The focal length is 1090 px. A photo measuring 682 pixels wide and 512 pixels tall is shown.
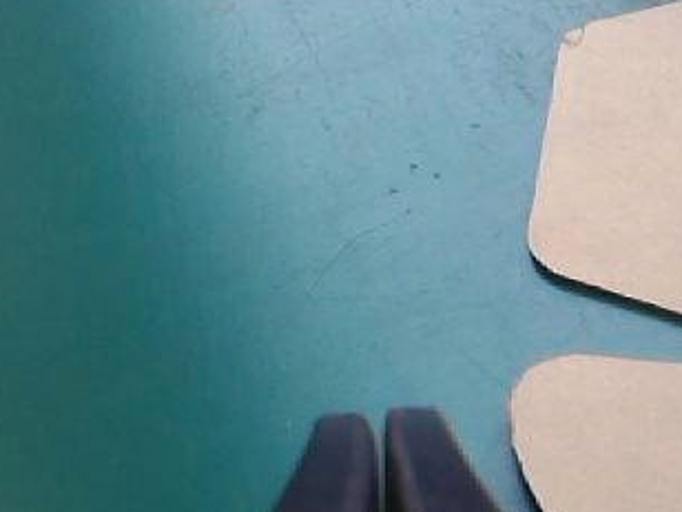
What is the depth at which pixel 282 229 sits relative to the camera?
381 millimetres

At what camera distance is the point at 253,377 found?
1.114 feet

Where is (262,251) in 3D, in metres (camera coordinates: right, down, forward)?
(-0.027, -0.002, 0.376)

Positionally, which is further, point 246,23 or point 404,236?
point 246,23

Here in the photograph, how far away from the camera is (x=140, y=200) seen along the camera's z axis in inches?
15.99

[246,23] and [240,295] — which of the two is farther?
[246,23]

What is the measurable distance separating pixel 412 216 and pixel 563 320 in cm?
6.9

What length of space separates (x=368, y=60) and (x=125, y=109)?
0.332 ft

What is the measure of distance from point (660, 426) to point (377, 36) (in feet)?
0.70

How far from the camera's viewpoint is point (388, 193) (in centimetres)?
38.3

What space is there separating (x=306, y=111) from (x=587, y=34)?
0.11 metres

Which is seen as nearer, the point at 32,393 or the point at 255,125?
the point at 32,393

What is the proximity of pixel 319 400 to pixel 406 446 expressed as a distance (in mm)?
223

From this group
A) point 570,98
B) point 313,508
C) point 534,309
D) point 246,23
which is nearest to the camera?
point 313,508

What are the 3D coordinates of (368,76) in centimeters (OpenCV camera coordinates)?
(1.1, -7.1, 43.0)

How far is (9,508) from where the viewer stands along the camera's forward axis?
0.33 metres

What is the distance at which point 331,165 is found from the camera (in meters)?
0.40

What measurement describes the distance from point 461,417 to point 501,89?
0.15m

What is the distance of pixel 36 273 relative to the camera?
390 mm

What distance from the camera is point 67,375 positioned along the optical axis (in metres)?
0.35

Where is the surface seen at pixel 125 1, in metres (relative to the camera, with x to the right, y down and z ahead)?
(-0.100, -0.118, 0.504)

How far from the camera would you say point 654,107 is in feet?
1.27

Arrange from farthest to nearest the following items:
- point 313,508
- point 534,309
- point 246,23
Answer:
point 246,23
point 534,309
point 313,508
